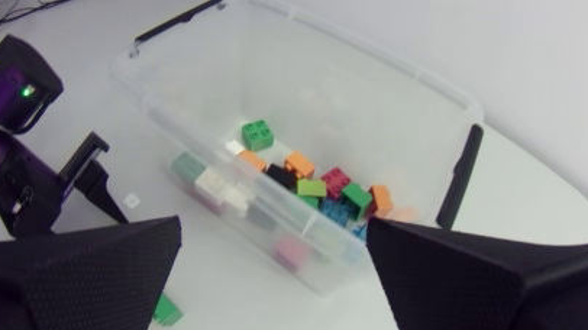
**Question:** What distance separates the point at (210, 152) from the camera? No need to be exact.
**Answer:** about 198 millimeters

**Question:** Which one is less deep in the scene, the point at (48, 203) or the point at (410, 139)?
**Answer:** the point at (48, 203)

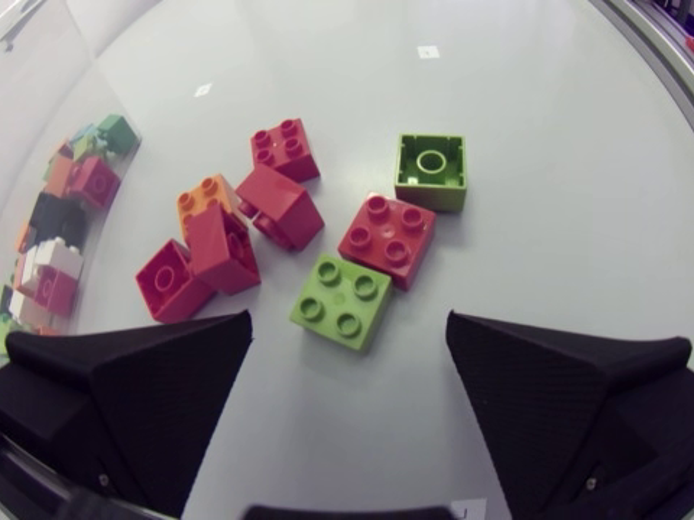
**Question:** What distance separates the point at (78, 309) from the camera? No need to be exact.
**Answer:** about 178 millimeters

**Question:** Which one is less deep in the scene, the point at (101, 137) or the point at (451, 221)?
**Answer:** the point at (451, 221)

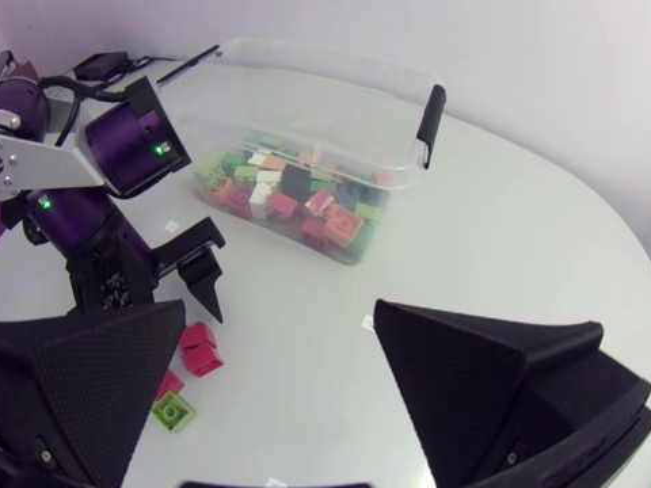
**Question:** What distance separates the point at (299, 468) from the camera? No need to be exact.
**Answer:** about 233 millimeters

**Question:** Which one is less deep in the scene, the point at (357, 240) or the point at (99, 16)?
**Answer:** the point at (357, 240)

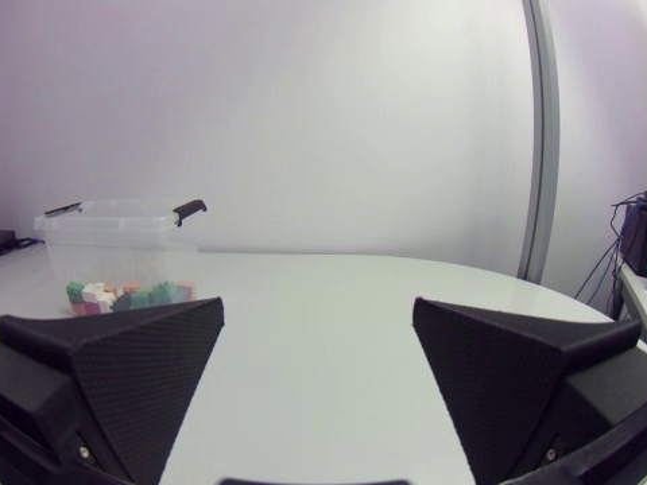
**Question:** What distance separates the point at (302, 336) from the camera? No need to be exact.
**Answer:** about 432 millimeters

**Question:** Which one is less deep in the scene, the point at (268, 78) or the point at (534, 400)?
**Answer:** the point at (534, 400)

